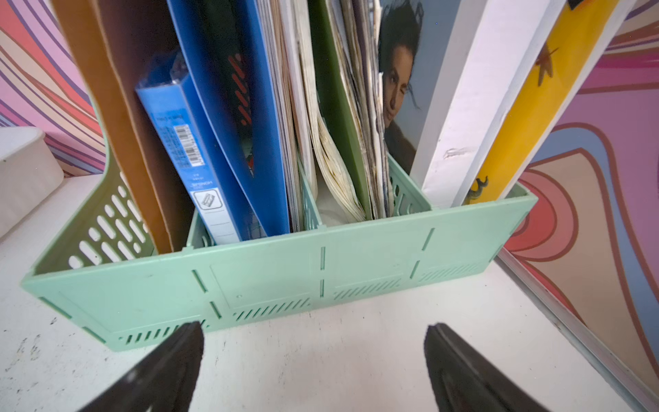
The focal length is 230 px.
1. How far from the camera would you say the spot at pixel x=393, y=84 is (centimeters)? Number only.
21
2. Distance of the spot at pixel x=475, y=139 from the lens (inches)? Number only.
6
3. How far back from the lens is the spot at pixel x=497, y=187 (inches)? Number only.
7
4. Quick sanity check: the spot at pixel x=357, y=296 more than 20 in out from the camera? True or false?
False.
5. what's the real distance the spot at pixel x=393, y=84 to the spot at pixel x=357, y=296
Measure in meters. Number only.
0.18
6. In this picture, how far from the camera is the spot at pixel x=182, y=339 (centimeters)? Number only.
8
